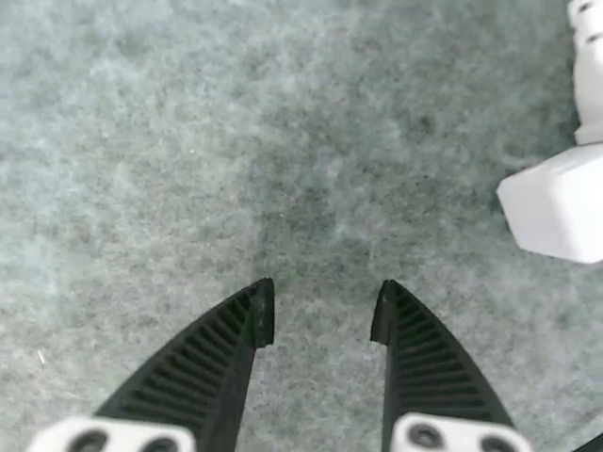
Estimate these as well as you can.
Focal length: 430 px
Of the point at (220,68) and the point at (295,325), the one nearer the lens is the point at (220,68).
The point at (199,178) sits five inches from the camera.
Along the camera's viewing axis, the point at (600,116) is four inches out.
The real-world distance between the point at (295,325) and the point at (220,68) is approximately three inches.
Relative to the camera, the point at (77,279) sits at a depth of five inches.
